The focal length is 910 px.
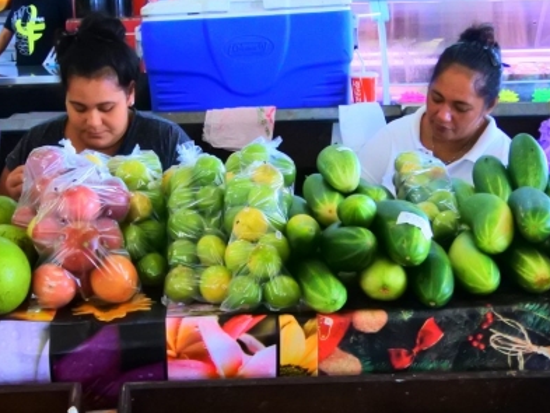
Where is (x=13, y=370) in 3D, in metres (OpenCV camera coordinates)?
(-0.49, 0.30, 1.65)

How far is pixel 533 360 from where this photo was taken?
175 centimetres

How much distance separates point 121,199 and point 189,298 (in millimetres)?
263

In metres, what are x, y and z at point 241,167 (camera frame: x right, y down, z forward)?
(-0.07, -0.08, 1.88)

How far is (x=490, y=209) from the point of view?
5.70 ft

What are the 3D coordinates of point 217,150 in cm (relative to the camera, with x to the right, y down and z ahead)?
(-28, -27, 432)

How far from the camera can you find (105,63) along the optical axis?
2.93 meters

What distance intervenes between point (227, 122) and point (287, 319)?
8.19 ft

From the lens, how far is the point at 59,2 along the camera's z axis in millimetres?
6466

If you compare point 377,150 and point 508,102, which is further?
point 508,102

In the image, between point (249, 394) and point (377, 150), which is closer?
point (249, 394)

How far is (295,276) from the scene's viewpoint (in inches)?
67.9

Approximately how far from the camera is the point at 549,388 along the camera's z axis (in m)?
1.70

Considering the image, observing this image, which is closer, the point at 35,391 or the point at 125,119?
the point at 35,391

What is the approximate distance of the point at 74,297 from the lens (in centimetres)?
175

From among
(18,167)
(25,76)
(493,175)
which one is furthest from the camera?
(25,76)

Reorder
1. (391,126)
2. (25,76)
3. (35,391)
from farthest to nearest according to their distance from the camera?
(25,76), (391,126), (35,391)

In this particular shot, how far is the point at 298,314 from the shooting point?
1.69 metres

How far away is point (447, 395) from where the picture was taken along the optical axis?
5.56 ft

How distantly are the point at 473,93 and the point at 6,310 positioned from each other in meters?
1.92

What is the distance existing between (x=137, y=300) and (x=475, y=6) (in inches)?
151

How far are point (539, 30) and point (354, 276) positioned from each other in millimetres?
3743

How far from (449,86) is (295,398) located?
169cm
